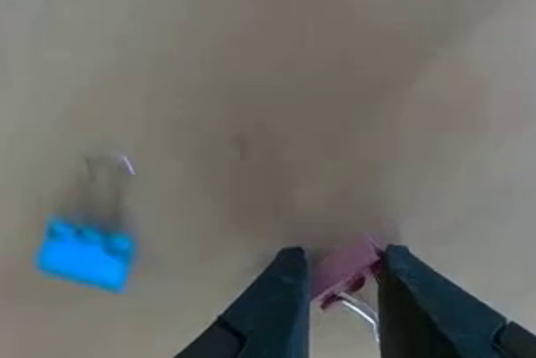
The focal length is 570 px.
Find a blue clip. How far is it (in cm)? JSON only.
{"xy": [85, 254], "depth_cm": 10.9}
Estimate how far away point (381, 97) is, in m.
0.10
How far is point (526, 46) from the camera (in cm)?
10.2
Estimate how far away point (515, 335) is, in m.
0.07
